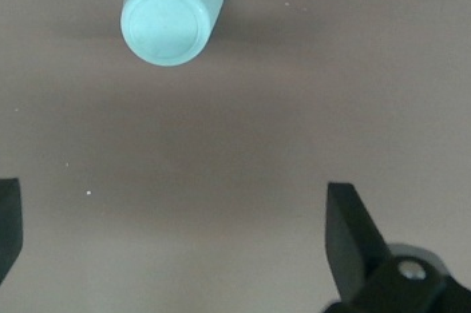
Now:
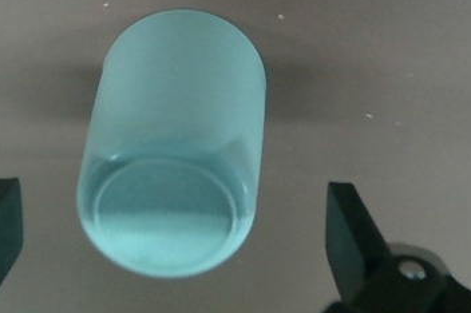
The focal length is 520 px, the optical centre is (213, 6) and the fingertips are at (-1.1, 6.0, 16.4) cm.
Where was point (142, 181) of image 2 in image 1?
[154, 7]
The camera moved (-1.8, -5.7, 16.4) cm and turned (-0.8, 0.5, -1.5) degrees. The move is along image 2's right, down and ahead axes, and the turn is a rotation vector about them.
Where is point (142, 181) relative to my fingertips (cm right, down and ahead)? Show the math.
Same point in image 1: (154, 7)
Lens distortion: small
With the camera's turn undone = (154, 7) rotated by (0.8, -0.5, 1.5) degrees = (149, -2)
Shift in y = -2 - 181 = -183 px
Pixels from centre = -2 - 6 = -8 px
Depth = (focal length · move down - pixels from centre · move ahead) / shift = (520 · (-5.7) - (-8) · 16.4) / (-183) = (-2964 - (-131.2)) / (-183) = -2832.8 / (-183) = 15.5 cm
Right of the camera = (x - centre x) · depth / focal length = (142 - 213) · 15.5 / 520 = -2.1 cm
Down from the camera = (y - centre y) · depth / focal length = (181 - 6) · 15.5 / 520 = 5.2 cm
Offset = (right, down, depth) - fingertips = (-2.1, 5.2, 15.5) - (-1.1, 6.0, 16.4) = (-1.0, -0.8, -0.9) cm
Would the fingertips close on that exact spot? yes
